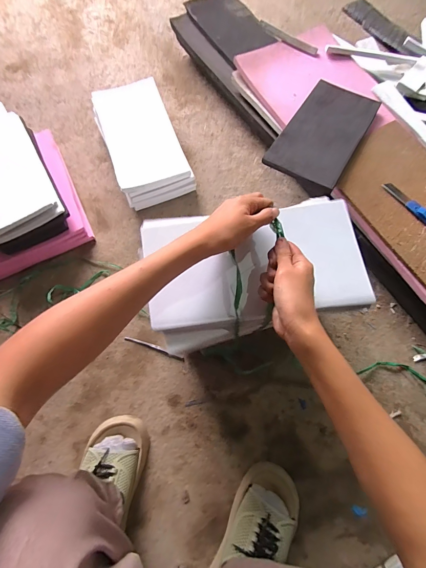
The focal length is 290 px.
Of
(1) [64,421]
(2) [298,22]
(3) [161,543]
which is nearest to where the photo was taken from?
(3) [161,543]

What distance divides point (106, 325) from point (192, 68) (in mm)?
856

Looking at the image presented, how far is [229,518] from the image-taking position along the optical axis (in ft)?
1.624

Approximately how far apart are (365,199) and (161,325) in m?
0.484

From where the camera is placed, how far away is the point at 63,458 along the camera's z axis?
0.517 metres

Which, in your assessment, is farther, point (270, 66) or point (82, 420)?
point (270, 66)

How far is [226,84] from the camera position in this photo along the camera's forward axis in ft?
2.388

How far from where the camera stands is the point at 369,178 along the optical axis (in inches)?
23.84

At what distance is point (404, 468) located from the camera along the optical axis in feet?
0.767

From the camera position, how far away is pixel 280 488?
48.9cm

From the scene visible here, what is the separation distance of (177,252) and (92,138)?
0.649m

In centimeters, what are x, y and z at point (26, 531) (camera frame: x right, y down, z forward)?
(-11.4, 15.2, 17.8)

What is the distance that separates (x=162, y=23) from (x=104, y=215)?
26.48 inches

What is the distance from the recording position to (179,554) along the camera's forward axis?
0.482 metres

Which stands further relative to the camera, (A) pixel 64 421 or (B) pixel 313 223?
(A) pixel 64 421

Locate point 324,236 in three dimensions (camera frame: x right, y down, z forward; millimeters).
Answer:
(152, -66, 398)

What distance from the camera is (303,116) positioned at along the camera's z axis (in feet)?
2.091

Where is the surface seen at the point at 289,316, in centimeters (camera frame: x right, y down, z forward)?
(7.7, 3.3, 29.2)

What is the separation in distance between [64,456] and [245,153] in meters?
0.754

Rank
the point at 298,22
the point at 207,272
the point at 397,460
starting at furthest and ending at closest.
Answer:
1. the point at 298,22
2. the point at 207,272
3. the point at 397,460

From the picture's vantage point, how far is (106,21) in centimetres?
90.1

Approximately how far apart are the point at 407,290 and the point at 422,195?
19.7cm

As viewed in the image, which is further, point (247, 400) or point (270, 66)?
point (270, 66)
